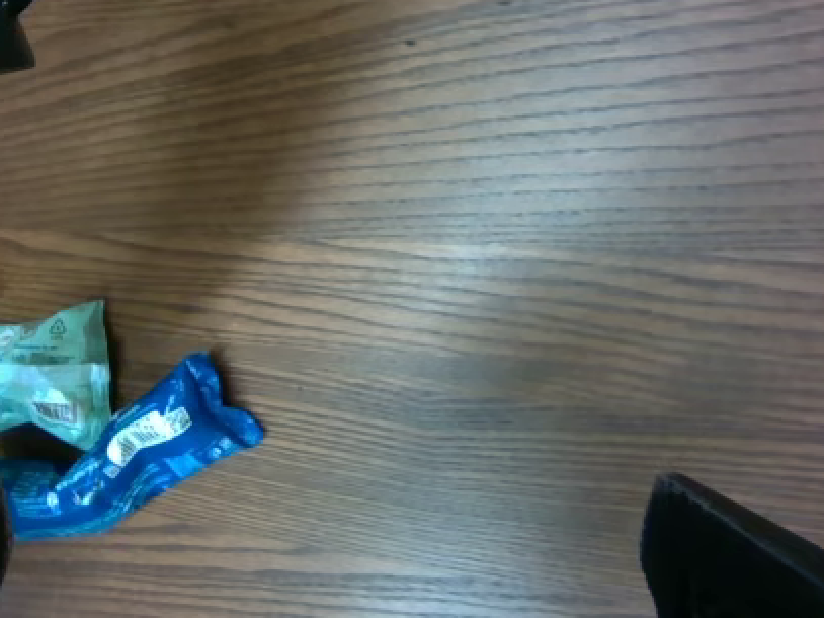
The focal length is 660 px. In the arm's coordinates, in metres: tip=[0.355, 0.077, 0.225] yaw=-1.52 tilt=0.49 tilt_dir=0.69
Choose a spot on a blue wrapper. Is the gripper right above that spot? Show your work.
Blue wrapper: pixel (177, 430)
Going straight down, the gripper lands at: (470, 319)
Offset right in the image ≈ -0.144 m
Offset up in the image ≈ -0.060 m
Image right, in the arm's axes = (cos(yaw), sin(yaw)) = (cos(-1.52), sin(-1.52)) = (0.051, -0.999)
Image up, in the arm's axes = (-sin(yaw), cos(yaw)) = (0.999, 0.051)
Move = offset right × image right + offset up × image up = -0.144 × (0.051, -0.999) + (-0.060) × (0.999, 0.051) = (-0.067, 0.141) m
Goal = tip + move = (0.355, 0.077) + (-0.067, 0.141) = (0.288, 0.218) m
Distance to move = √((-0.067)² + 0.141²) = 0.156 m
Lined up (within 0.02 m)? 0.156 ≥ 0.02, so no
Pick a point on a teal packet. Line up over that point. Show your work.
Teal packet: pixel (29, 373)
Going straight down, the gripper lands at: (470, 319)
Offset right in the image ≈ -0.233 m
Offset up in the image ≈ -0.036 m
Image right, in the arm's axes = (cos(yaw), sin(yaw)) = (cos(-1.52), sin(-1.52)) = (0.051, -0.999)
Image up, in the arm's axes = (-sin(yaw), cos(yaw)) = (0.999, 0.051)
Move = offset right × image right + offset up × image up = -0.233 × (0.051, -0.999) + (-0.036) × (0.999, 0.051) = (-0.048, 0.231) m
Goal = tip + move = (0.355, 0.077) + (-0.048, 0.231) = (0.307, 0.308) m
Distance to move = √((-0.048)² + 0.231²) = 0.236 m
Lined up already (within 0.02 m)? 0.236 ≥ 0.02, so no
